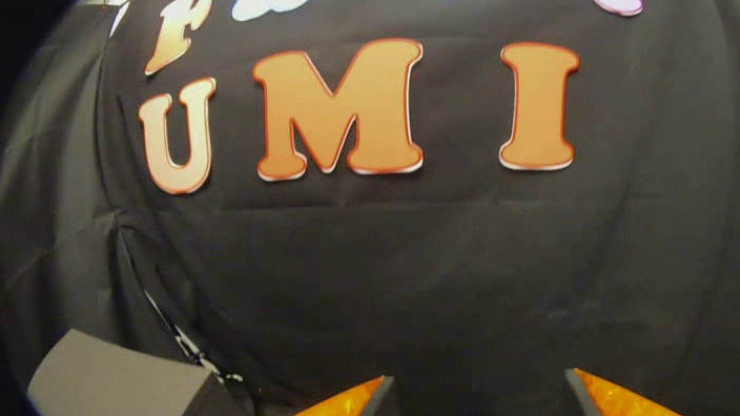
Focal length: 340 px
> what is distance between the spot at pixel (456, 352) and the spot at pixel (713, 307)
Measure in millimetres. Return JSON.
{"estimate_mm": 763}
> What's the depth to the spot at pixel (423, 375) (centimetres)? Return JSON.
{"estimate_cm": 84.3}
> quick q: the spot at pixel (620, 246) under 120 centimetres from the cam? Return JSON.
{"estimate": true}
